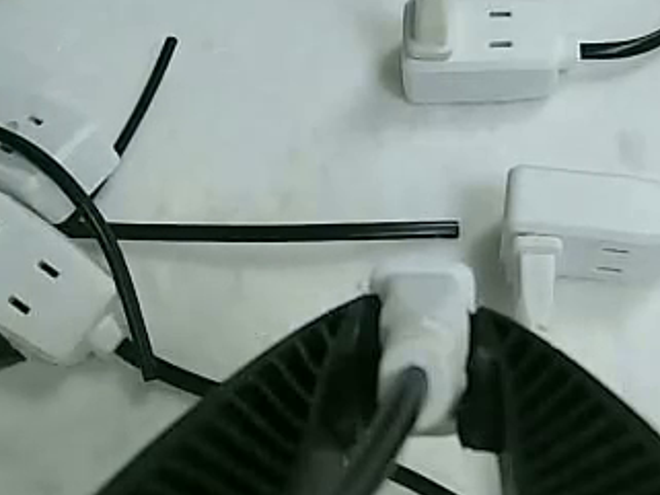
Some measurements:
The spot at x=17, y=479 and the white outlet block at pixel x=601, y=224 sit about 171 mm from each other.
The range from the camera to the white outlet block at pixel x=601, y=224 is 248 mm.
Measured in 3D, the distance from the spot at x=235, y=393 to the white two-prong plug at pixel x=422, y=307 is 31 mm.
